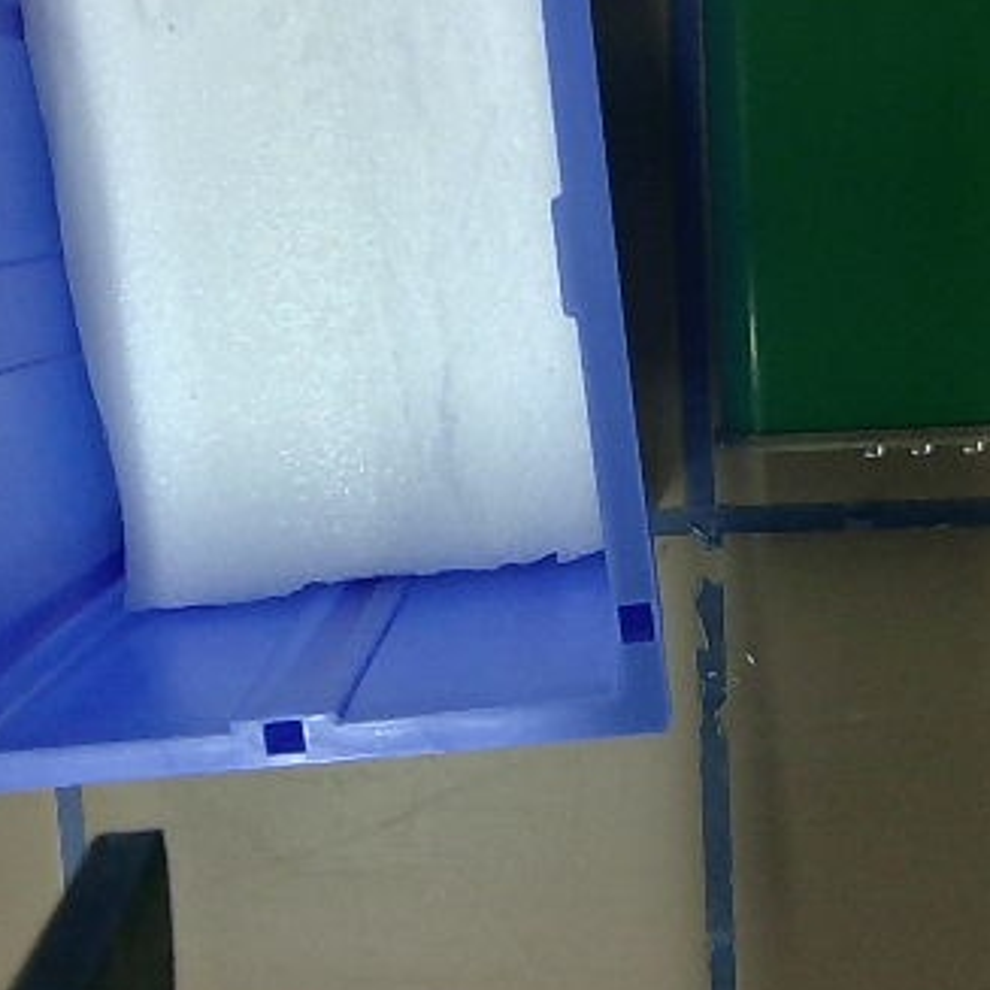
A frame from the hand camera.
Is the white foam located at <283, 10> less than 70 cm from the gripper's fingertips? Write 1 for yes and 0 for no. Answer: 1
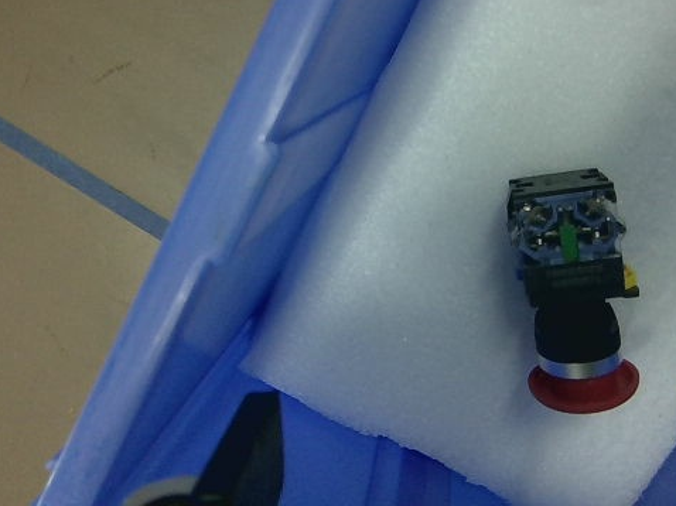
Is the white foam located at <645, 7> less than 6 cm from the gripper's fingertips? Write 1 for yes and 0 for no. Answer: 0
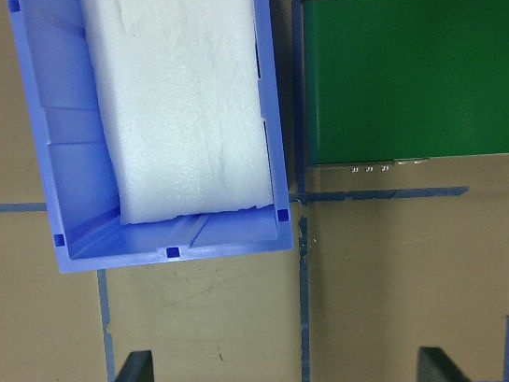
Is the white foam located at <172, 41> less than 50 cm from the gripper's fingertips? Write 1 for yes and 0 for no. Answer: 1
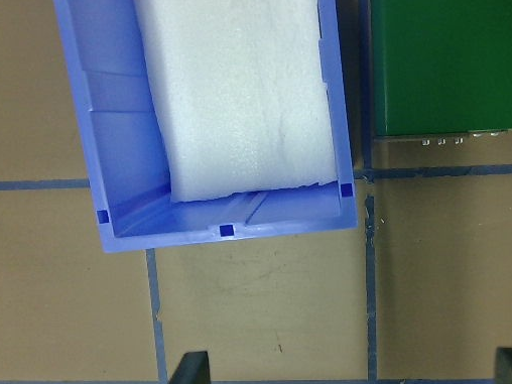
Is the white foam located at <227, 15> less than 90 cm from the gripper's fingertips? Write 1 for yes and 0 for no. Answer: 1
